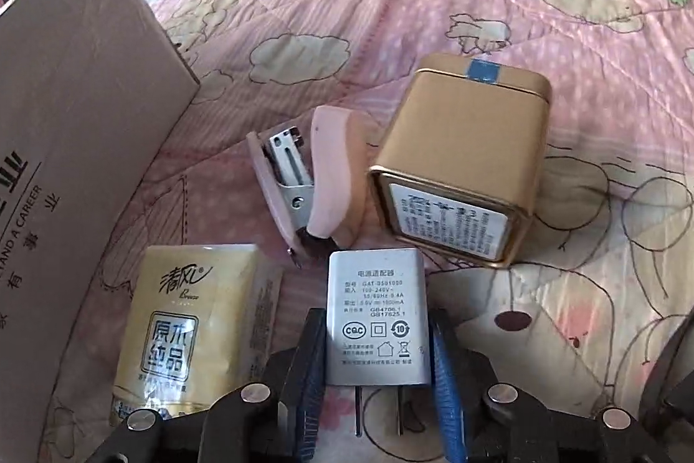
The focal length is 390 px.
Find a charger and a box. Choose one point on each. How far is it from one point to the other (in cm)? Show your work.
Charger: pixel (377, 298), depth: about 11.2 cm
Box: pixel (453, 175), depth: about 10.0 cm
Gap across the image: about 4.0 cm
Depth gap = 11.2 - 10.0 = 1.2 cm
Total distance = sqrt(gap across the image^2 + depth gap^2) = sqrt(4.0^2 + 1.2^2) = 4.2 cm
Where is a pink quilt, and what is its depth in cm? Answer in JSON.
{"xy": [675, 90], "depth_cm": 14.9}
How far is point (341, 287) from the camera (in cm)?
11.5
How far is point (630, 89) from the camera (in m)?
0.154
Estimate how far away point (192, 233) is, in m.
0.162
